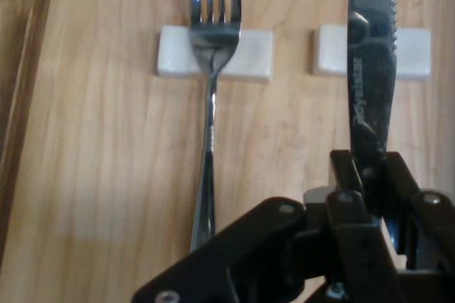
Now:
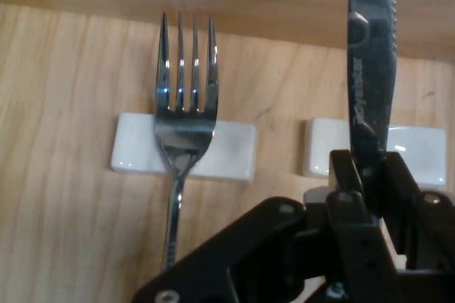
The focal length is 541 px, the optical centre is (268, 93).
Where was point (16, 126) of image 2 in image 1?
[75, 42]
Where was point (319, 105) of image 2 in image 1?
[325, 16]
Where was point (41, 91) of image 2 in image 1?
[93, 13]
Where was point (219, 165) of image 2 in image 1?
[244, 65]
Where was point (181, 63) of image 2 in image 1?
out of view
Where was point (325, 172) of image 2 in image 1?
[332, 68]
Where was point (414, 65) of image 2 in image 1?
out of view
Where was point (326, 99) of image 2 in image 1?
[331, 12]
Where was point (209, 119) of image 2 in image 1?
[235, 26]
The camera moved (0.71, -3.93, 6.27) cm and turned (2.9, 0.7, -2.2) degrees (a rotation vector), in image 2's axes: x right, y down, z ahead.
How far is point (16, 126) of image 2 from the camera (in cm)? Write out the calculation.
Same point in image 1: (75, 42)
Lens distortion: small
Without the rotation = (75, 42) rotated by (-2.9, -0.7, 2.2) degrees = (70, 62)
Parallax in y = 62 - 126 = -64 px
Pixels from centre = 62 - 93 = -31 px
Depth = (focal length * move down - pixels from centre * move ahead) / parallax = (541 * (-3.93) - (-31) * 6.27) / (-64) = (-2126.13 - (-194.37)) / (-64) = -1931.76 / (-64) = 30.2 cm
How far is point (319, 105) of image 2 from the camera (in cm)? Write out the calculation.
Same point in image 1: (325, 16)
Lens distortion: small
Without the rotation = (325, 16) rotated by (-2.9, -0.7, 2.2) degrees = (320, 46)
Parallax in y = 46 - 105 = -59 px
Pixels from centre = 46 - 93 = -47 px
Depth = (focal length * move down - pixels from centre * move ahead) / parallax = (541 * (-3.93) - (-47) * 6.27) / (-59) = (-2126.13 - (-294.69)) / (-59) = -1831.44 / (-59) = 31.0 cm
